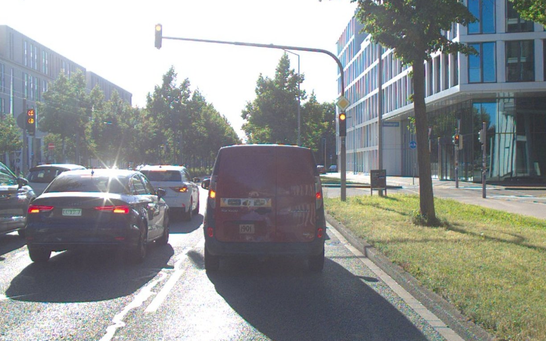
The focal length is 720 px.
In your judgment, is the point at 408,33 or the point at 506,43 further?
the point at 506,43

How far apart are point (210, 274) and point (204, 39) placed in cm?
1781

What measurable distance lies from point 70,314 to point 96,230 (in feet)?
10.1

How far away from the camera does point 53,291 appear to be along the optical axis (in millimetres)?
8648

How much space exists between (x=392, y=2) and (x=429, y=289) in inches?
390

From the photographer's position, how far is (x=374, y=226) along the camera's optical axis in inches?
620

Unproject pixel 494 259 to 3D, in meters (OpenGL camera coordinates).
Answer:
(3.34, -1.27, -10.80)

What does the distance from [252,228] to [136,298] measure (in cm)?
227

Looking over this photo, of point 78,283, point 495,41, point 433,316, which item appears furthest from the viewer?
point 495,41

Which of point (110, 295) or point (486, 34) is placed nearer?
point (110, 295)

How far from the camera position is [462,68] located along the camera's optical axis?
2066 inches

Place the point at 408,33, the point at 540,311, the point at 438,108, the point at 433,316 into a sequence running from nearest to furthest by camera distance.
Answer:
the point at 540,311
the point at 433,316
the point at 408,33
the point at 438,108

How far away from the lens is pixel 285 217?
32.7ft

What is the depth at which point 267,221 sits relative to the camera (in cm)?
993

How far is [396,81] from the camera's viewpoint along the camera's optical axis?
251ft

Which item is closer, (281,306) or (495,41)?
(281,306)

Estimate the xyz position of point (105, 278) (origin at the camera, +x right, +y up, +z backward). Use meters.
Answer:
(-2.28, -1.40, -9.86)

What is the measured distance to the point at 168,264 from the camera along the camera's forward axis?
11030 mm

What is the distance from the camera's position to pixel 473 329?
21.0ft

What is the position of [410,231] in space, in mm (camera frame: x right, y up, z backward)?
(2806, -1193, -14635)

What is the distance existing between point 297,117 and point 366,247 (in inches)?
2234

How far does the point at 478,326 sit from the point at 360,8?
12795mm

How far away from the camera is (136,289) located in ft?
29.1
